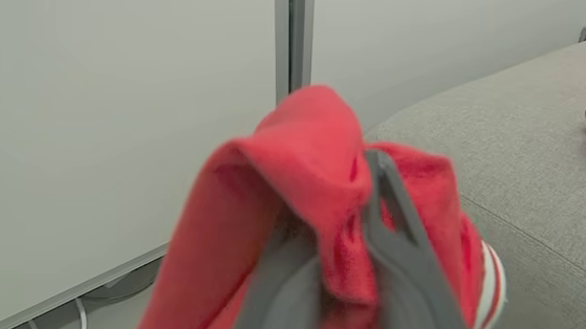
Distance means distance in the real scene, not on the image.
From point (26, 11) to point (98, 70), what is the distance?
0.102 m

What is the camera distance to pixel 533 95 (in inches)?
24.27

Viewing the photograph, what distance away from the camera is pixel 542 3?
47.87 inches

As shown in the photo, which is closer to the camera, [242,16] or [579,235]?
[579,235]

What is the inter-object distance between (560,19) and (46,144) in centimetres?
128.0

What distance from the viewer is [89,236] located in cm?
74.1

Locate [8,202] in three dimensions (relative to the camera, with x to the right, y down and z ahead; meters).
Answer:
(-0.333, 0.044, 0.651)

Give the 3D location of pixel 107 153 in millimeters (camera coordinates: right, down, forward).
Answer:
(-238, -16, 701)

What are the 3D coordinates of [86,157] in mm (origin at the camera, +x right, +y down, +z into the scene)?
(-259, -10, 686)

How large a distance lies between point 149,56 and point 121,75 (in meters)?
0.043

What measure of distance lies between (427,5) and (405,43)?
8.5cm

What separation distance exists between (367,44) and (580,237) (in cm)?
57.6

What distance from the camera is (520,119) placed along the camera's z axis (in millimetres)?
564

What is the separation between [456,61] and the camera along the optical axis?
1.099 m

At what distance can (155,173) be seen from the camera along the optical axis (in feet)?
2.493

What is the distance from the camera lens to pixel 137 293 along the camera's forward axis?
85.8 centimetres

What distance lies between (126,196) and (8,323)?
0.217 metres

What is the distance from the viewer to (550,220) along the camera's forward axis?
0.438 metres

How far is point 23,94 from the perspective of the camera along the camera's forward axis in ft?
1.981
